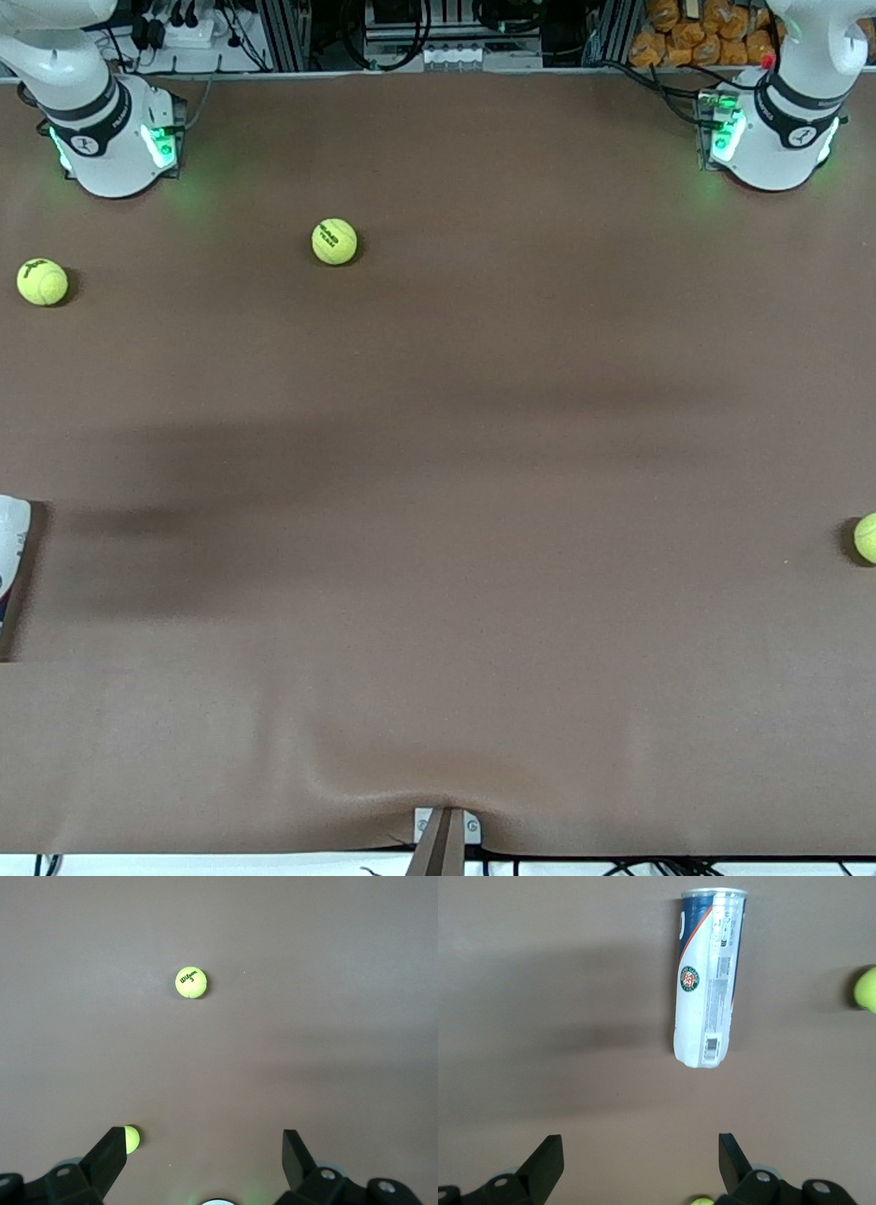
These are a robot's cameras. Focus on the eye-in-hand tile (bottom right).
Prompt: What's the distance from my viewpoint to the point at (714,907)? (Unit: centimeters)
Response: 27.2

Prompt: How far into the scene is the tennis can at (706,978), counting from the camera? (Unit: centimeters)
Response: 29.9

Prompt: Estimate depth: the point at (800,942). (Unit: centimeters)
Response: 35.2

